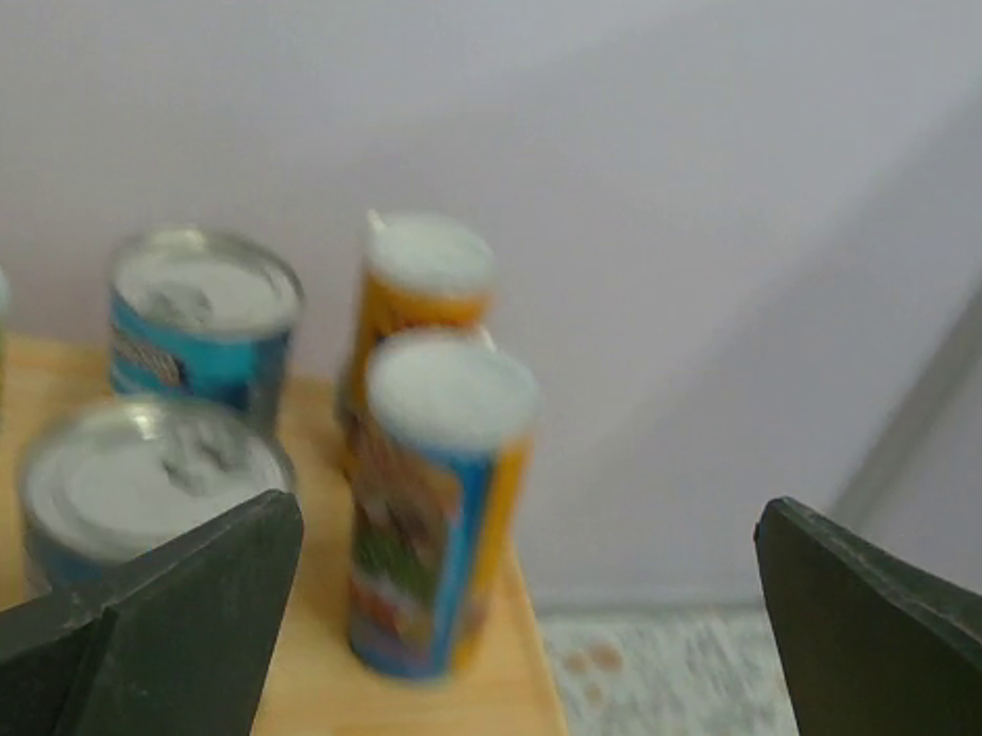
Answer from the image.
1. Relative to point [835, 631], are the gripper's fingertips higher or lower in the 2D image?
higher
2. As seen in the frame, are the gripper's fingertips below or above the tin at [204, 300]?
below
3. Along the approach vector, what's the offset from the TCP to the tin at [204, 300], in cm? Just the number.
18.2
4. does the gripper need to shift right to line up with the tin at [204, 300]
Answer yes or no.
no
